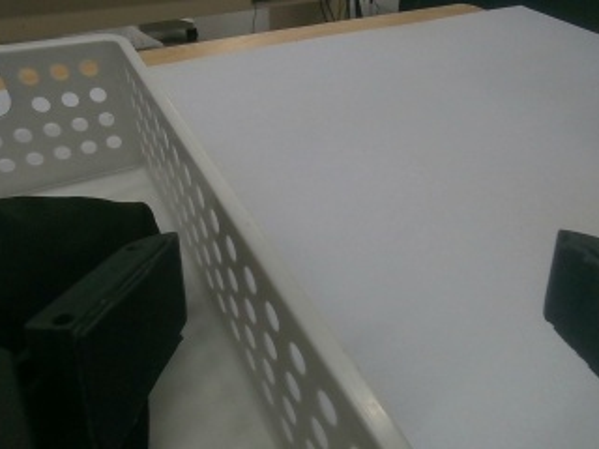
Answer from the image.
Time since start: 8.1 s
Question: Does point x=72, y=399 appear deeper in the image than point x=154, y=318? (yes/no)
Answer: no

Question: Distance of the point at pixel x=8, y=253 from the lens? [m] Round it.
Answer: The depth is 0.13m.

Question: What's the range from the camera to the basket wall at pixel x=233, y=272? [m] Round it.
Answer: 0.14m from the camera.

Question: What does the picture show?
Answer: A light plastic basket with round holes sits on a white-topped table, with dark gripper fingers at the left and right and a dark object at the left.

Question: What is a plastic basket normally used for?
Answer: It is used for storing and carrying items.

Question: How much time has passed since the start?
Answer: 8.1 seconds

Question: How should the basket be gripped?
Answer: By its top rim

